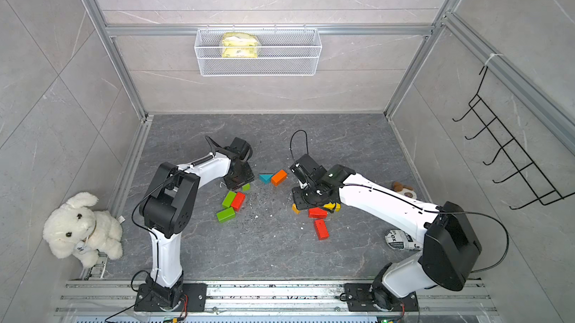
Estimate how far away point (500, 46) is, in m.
0.722
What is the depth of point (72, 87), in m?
0.789
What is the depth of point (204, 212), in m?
0.922
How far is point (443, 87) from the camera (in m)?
0.937
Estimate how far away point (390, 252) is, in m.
0.833
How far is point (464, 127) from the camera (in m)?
0.856
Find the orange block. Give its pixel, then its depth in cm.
(279, 177), 98.1 cm
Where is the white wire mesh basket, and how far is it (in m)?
(283, 51), 0.916 m
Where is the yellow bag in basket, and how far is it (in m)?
(235, 45), 0.892 m
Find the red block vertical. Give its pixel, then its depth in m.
(322, 231), 0.863 m
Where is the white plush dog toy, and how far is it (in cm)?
(74, 229), 71.0 cm
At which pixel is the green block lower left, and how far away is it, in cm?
(223, 216), 88.8 cm
